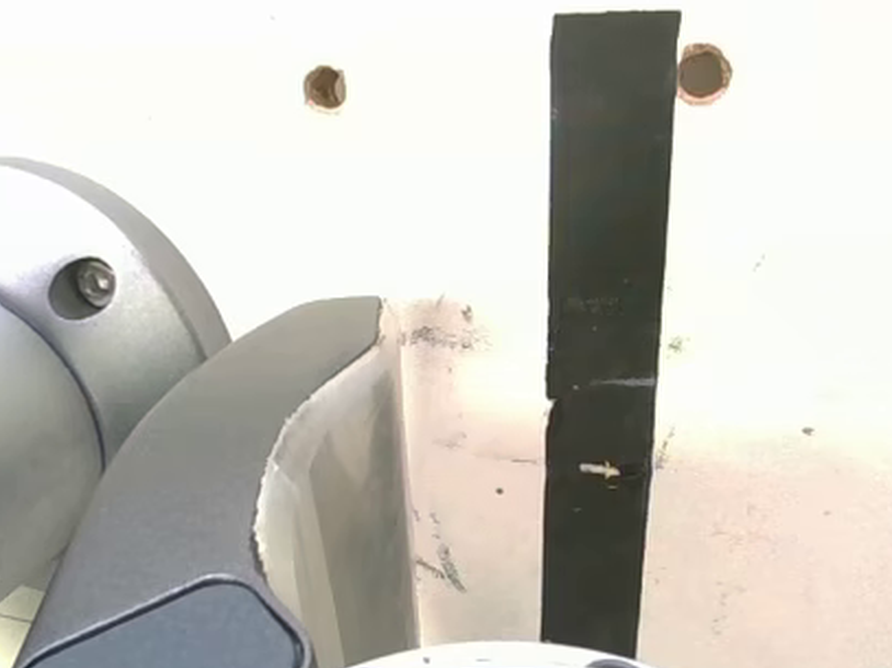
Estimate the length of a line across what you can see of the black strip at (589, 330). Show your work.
Real size ~ 1.9 cm
Edge pixels: (548, 329), (657, 333)
Apparent size = sqrt((657 - 548)**2 + (333 - 329)**2) = 109 px
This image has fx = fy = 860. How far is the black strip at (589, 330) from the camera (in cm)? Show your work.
Distance = focal length * real size / apparent size = 860 * 1.9 / 109 = 15.0 cm
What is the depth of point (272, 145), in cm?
16.2
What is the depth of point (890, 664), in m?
0.16
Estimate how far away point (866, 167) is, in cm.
13.3
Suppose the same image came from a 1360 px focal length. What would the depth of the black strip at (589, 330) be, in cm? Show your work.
Distance = focal length * real size / apparent size = 1360 * 1.9 / 109 = 23.7 cm
